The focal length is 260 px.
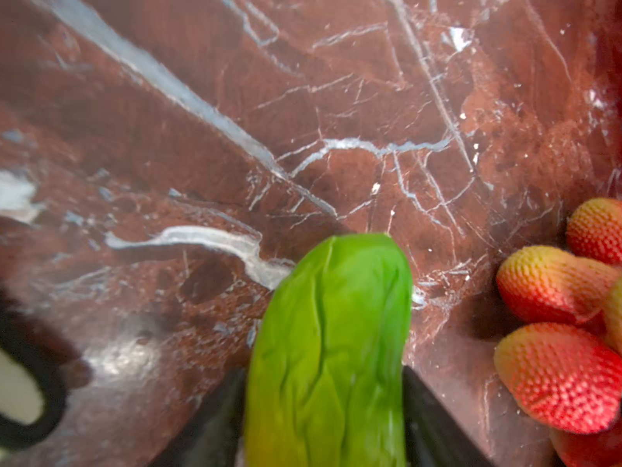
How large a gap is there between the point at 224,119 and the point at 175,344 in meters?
0.07

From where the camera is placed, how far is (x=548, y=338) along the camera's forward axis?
0.10 meters

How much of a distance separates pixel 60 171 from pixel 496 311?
0.19m

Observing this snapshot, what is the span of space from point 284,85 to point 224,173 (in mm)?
38

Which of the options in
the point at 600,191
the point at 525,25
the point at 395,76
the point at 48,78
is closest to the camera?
the point at 48,78

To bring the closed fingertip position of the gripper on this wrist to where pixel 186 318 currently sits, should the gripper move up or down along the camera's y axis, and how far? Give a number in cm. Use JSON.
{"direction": "up", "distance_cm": 2.3}

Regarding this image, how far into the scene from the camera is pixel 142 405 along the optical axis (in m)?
0.09

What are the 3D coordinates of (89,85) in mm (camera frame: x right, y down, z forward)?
(-65, -41, 80)

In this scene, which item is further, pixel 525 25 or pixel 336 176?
pixel 525 25

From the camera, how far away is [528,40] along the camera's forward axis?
0.437 feet

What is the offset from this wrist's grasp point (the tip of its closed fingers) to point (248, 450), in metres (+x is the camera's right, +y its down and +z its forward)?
(-0.020, 0.005, -0.022)

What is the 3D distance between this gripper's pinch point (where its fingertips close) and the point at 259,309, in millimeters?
33

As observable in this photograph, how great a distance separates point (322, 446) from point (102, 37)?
122mm

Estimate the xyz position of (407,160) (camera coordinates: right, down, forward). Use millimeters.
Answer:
(44, -30, 115)

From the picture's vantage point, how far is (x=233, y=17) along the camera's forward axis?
0.09 m

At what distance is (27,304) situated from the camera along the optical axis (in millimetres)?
79

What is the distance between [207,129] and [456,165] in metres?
0.11

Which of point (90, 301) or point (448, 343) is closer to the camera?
point (90, 301)

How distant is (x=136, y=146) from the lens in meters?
0.08

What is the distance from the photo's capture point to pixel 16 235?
3.05 inches

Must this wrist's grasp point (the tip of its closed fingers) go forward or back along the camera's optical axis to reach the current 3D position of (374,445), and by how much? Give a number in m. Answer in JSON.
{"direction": "back", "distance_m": 0.029}

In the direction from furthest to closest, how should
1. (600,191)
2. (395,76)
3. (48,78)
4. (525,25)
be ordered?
1. (600,191)
2. (525,25)
3. (395,76)
4. (48,78)

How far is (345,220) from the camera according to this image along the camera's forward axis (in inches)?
4.26

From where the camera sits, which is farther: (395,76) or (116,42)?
(395,76)

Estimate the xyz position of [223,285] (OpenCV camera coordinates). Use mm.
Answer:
(-31, 17, 95)

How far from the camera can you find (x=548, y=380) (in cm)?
9.4
